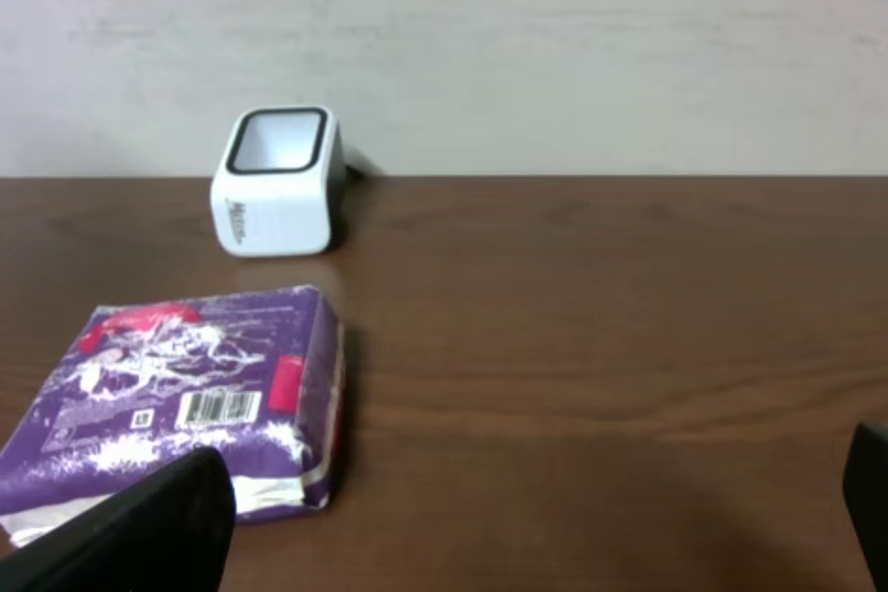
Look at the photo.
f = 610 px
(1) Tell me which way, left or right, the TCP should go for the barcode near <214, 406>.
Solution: left
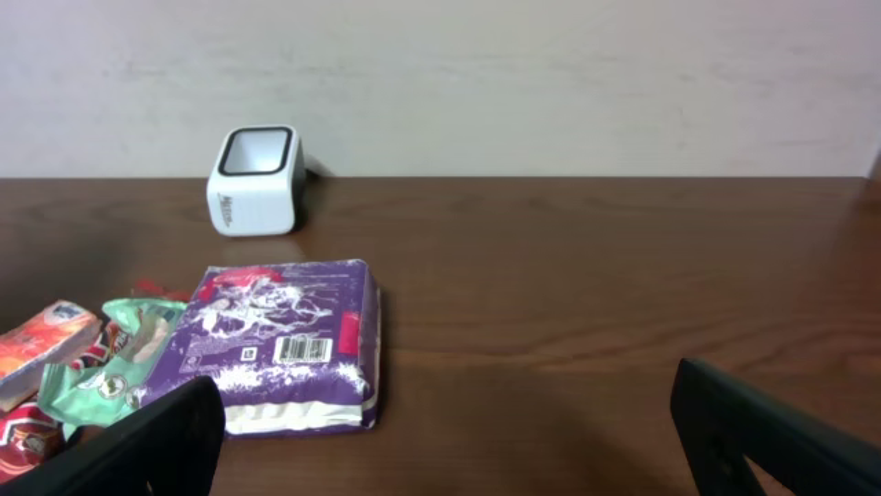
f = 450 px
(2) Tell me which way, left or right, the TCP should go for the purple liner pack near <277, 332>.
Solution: left
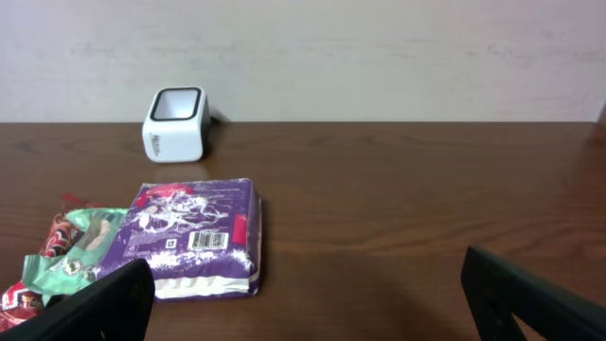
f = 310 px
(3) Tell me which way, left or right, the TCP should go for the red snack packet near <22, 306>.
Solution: left
